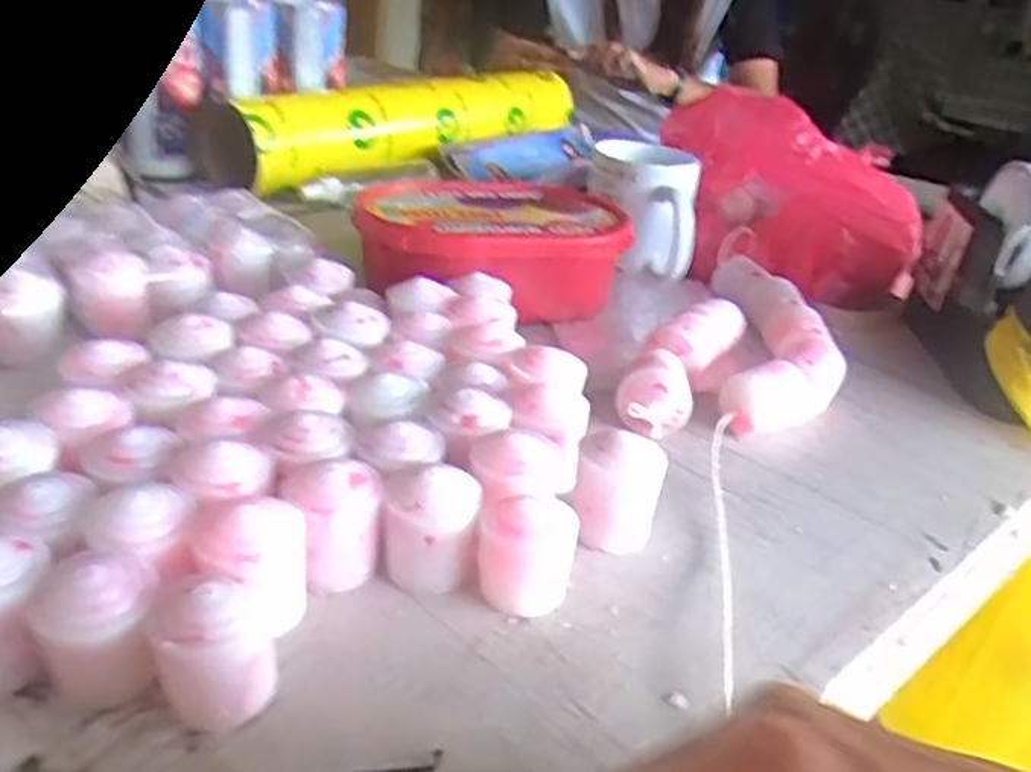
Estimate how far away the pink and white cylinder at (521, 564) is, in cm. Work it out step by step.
Endpoints: (527, 495), (527, 618)
True size ≈ 4.9 cm
Size in the image = 618 - 495 = 123 px
Focal length ≈ 890 px
Distance from the camera = focal length × true size / size in the image = 890 × 4.9 / 123 = 35.5 cm
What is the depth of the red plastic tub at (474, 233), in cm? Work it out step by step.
Endpoints: (351, 209), (633, 242)
True size ≈ 19.9 cm
Size in the image = √((633 - 351)² + (242 - 209)²) = 284 px
Distance from the camera = focal length × true size / size in the image = 890 × 19.9 / 284 = 62.4 cm
